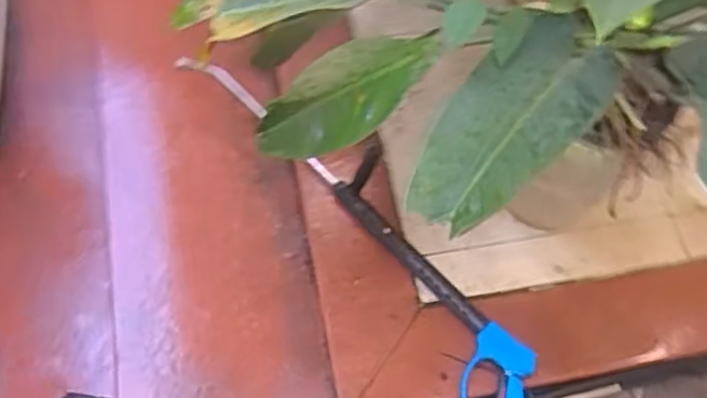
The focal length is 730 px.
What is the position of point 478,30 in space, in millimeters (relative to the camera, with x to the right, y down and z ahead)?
(180, -240, 1057)

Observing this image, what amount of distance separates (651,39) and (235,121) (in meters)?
0.95

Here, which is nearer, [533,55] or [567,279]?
[533,55]

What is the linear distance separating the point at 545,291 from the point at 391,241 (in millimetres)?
336

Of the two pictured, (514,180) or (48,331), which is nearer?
(514,180)

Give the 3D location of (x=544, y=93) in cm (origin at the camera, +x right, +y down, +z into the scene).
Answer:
(22.9, -12.5, 87.3)

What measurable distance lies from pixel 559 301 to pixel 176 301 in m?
0.80

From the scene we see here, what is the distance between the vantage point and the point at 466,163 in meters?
0.84

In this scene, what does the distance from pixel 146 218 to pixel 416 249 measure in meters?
0.60

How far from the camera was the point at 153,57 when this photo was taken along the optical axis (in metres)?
1.72

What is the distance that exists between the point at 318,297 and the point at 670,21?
2.760ft

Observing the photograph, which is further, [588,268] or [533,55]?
[588,268]

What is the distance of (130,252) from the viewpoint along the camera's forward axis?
1.56m

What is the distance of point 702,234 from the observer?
1562 mm

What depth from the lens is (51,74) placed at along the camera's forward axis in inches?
67.50

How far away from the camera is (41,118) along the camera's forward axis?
1715 mm

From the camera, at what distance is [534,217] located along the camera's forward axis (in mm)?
1530

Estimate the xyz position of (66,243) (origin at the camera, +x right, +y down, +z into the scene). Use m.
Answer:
(-0.640, 0.101, 1.659)

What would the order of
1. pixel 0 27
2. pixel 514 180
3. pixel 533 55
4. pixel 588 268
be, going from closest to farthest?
pixel 514 180 < pixel 533 55 < pixel 588 268 < pixel 0 27

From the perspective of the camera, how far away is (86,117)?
1.72 meters

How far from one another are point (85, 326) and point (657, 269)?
122.9cm

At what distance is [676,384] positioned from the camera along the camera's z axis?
1.52 meters

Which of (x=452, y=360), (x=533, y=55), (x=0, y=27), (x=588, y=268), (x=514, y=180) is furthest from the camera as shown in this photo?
(x=0, y=27)
